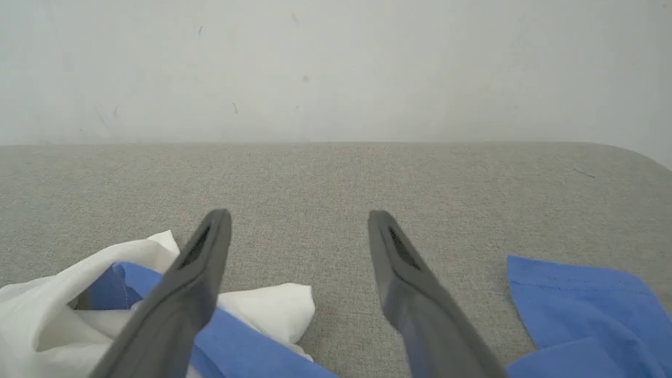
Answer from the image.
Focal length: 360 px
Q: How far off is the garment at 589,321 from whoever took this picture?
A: About 24.7 centimetres from the camera.
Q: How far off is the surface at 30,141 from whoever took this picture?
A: About 67.2 centimetres from the camera.
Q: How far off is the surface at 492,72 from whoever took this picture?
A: About 53.7 centimetres from the camera.
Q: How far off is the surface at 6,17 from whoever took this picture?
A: About 51.2 centimetres from the camera.
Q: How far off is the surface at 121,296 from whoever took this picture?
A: About 21.4 centimetres from the camera.
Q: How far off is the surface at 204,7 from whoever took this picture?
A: About 49.2 centimetres from the camera.
